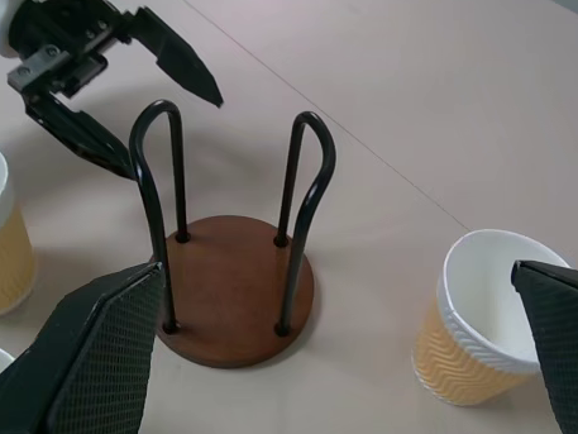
Prompt: Work out how far the spot at pixel (311, 356) is from the camera's viewpoint. Use centimetres. Spell it out.
Response: twenty-nine centimetres

Prompt: distance camera the spot at pixel (120, 223)
Use centimetres. Spell it out.
Response: thirty-three centimetres

Prompt: I want to know how far the spot at pixel (234, 282) is from the camera. Use centimetres. Spell it out.
Response: thirty-one centimetres

